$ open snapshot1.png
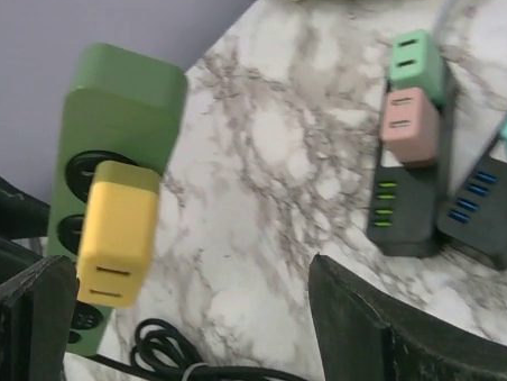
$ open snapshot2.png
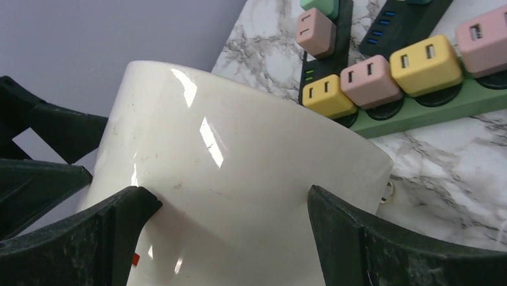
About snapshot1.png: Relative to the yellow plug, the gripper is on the right.
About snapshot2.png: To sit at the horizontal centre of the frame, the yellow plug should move left.
